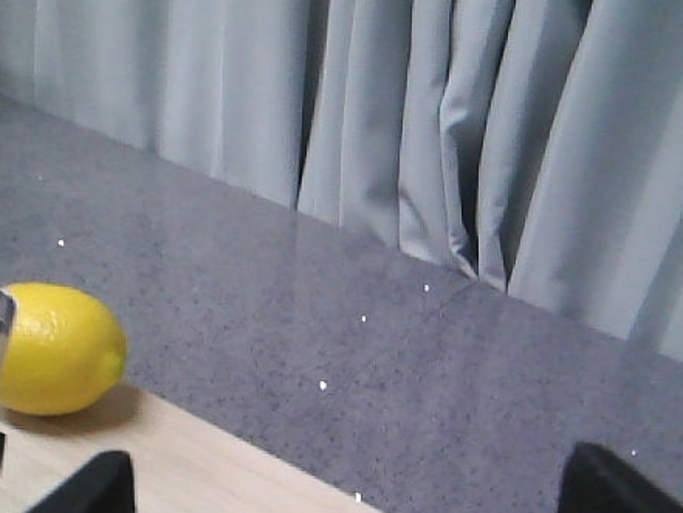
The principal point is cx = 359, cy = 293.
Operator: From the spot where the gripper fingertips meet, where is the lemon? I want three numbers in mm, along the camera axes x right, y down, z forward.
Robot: (-141, -2, 248)
